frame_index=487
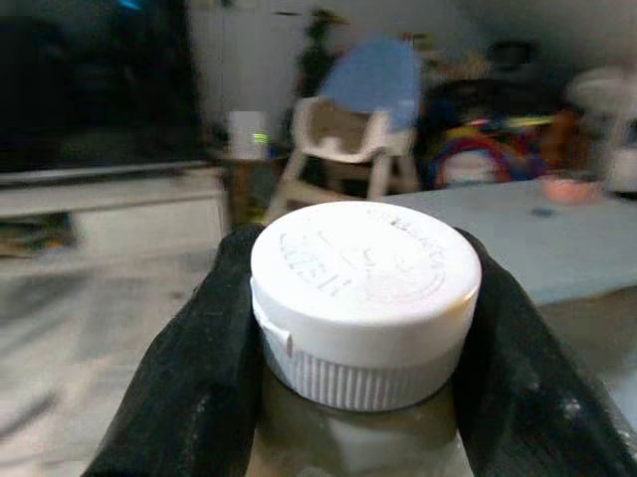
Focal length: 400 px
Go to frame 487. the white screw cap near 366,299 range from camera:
0.06 m
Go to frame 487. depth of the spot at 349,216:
0.07 m
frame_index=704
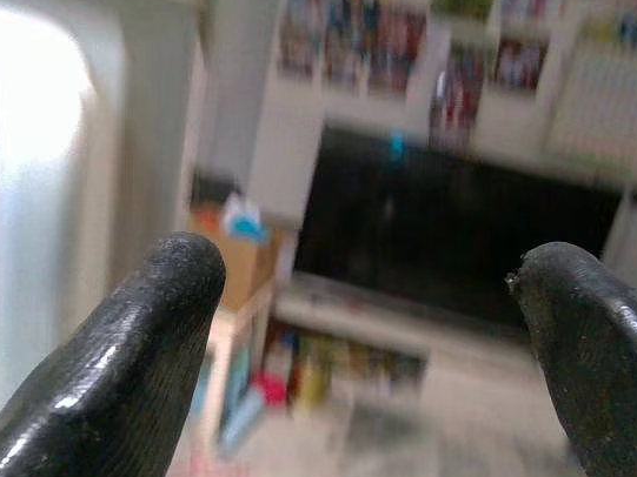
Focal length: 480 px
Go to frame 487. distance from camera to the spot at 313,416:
0.06 m
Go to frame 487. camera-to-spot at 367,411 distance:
0.06 m
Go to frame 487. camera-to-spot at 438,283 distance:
0.06 m
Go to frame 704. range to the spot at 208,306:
0.09 m
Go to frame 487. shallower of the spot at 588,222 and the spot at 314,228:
the spot at 314,228
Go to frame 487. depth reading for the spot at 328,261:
0.06 m
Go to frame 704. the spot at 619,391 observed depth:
0.07 m
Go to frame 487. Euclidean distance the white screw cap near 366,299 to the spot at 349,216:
0.02 m
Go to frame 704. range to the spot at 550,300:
0.08 m
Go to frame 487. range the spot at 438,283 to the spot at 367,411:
0.02 m
